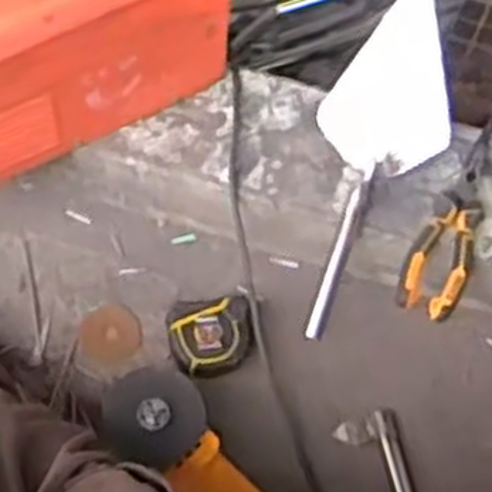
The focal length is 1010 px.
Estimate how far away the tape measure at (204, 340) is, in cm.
102.4
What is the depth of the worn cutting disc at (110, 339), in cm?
105.3
